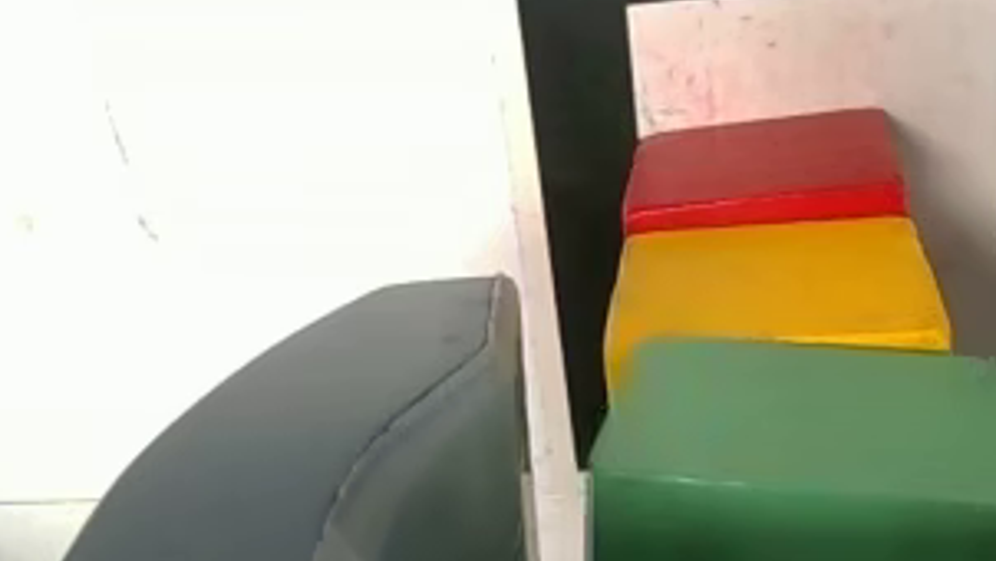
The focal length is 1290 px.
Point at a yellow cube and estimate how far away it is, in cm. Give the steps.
Position in the image: (849, 285)
Opposite edges: (612, 314), (930, 276)
Size in pixels = √((930 - 612)² + (314 - 276)²) = 320 px
Real size ≈ 4.1 cm
Distance = focal length × real size / size in pixels = 1290 × 4.1 / 320 = 16.5 cm
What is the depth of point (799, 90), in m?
0.215
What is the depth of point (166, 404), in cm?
26.6
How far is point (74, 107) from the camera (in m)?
0.238
